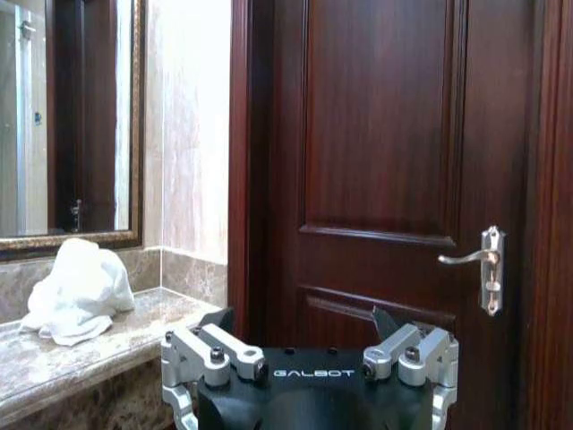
Compute the depth of the spot at (284, 240) in camera coordinates. Use inches. No need to be exact. Format: JSON
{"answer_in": 38}
camera to the spot at (250, 170) distance pls
Use inches. No need to be exact. Format: JSON
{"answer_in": 36}
please estimate depth for the spot at (188, 46)
Use inches. No need to be exact. Format: JSON
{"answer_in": 42}
Which is further off, the spot at (137, 267) or the spot at (74, 381)? Format: JSON
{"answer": "spot at (137, 267)"}
What's the z-distance of the spot at (139, 103) from the camera? Use inches. No need to be exact. Format: JSON
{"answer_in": 41}
Tell me the distance from the viewpoint to the spot at (296, 284). Use inches. No need to be exact. Format: JSON
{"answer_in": 37}
